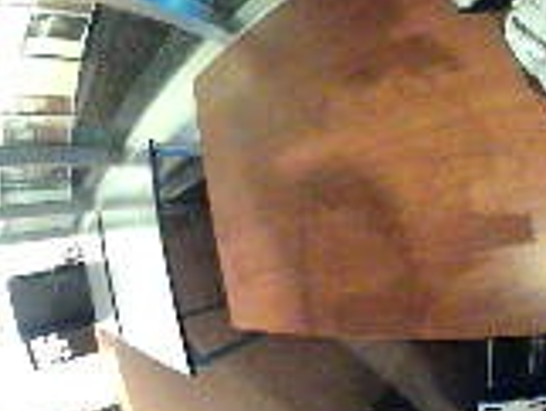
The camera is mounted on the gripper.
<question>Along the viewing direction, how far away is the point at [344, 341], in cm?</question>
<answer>106 centimetres.</answer>
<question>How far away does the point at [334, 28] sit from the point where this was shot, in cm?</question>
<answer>36 centimetres.</answer>
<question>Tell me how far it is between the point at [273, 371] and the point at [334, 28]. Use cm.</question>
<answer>166 centimetres.</answer>
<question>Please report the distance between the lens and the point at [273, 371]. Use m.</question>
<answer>1.37 metres.</answer>
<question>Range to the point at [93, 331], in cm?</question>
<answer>459 centimetres.</answer>
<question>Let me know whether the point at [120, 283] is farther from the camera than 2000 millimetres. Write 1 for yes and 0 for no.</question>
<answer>0</answer>
